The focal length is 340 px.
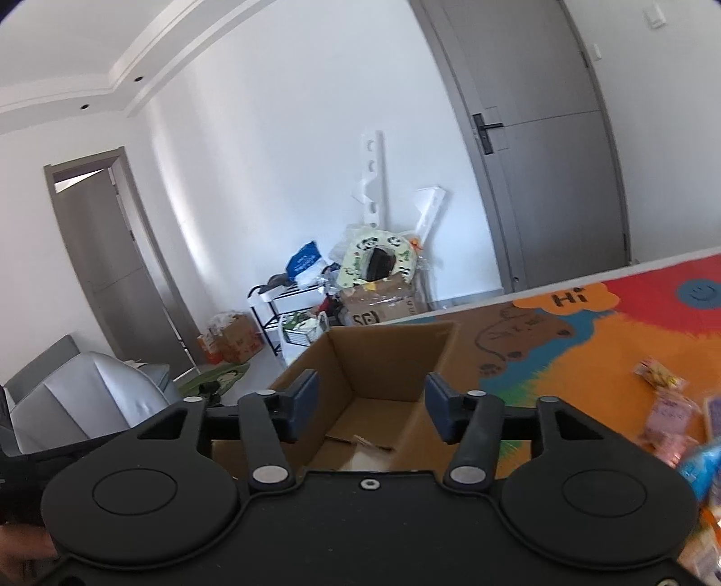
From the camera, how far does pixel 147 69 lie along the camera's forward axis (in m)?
1.600

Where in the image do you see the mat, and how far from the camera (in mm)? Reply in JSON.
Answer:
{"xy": [586, 343], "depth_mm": 332}

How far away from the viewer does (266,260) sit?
7.393 ft

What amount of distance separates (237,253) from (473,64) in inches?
77.49

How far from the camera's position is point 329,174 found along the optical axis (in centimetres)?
186.7

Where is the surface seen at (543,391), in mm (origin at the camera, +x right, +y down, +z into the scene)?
(174, 94, 298)

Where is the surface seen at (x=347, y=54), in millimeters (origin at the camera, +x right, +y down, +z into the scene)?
(-130, -1363, 1529)

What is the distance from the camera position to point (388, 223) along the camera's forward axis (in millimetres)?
1867

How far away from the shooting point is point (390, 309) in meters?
1.781

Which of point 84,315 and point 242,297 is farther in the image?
point 242,297

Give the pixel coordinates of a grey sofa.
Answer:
(86, 397)

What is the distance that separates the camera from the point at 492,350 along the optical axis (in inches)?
15.66

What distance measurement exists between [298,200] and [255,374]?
1.183 meters

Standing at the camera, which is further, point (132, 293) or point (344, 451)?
point (132, 293)

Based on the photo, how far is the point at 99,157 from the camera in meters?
1.793

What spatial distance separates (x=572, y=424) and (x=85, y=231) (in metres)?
2.837

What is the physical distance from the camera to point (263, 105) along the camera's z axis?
5.810 feet

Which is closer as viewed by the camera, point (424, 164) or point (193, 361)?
point (424, 164)

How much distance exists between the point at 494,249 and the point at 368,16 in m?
1.538
